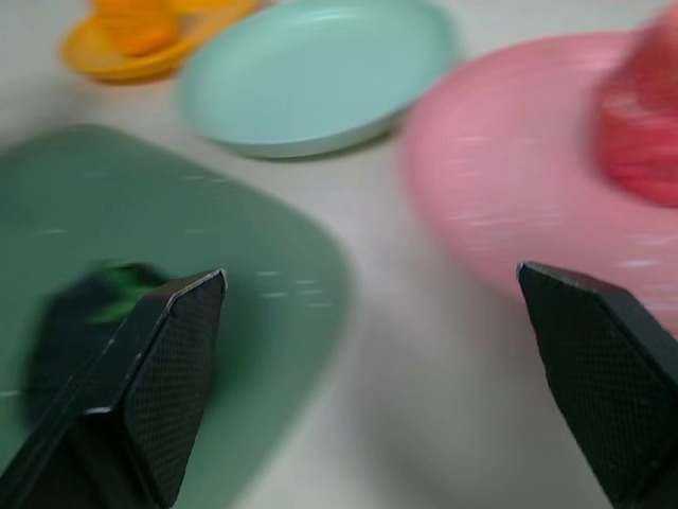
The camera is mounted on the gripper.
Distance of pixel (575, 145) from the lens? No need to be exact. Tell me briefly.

21 centimetres from the camera.

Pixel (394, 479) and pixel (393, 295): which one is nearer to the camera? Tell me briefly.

It's pixel (394, 479).

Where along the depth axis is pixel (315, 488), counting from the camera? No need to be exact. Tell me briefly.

About 14 centimetres from the camera.

